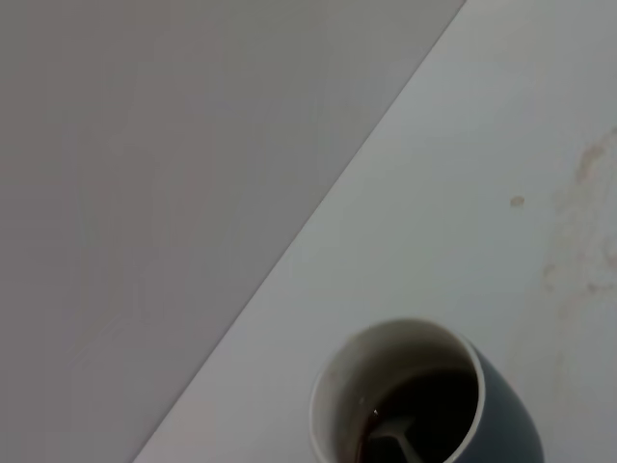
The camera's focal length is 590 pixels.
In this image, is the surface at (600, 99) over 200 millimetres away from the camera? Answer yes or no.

yes

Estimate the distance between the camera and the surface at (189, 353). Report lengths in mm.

Looks like 439 millimetres.

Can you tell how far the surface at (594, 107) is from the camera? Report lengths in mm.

425 millimetres or so.

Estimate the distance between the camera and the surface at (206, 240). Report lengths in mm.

The camera is 430 millimetres from the surface at (206, 240).

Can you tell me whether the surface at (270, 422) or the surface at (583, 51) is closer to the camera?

I'd say the surface at (270, 422).

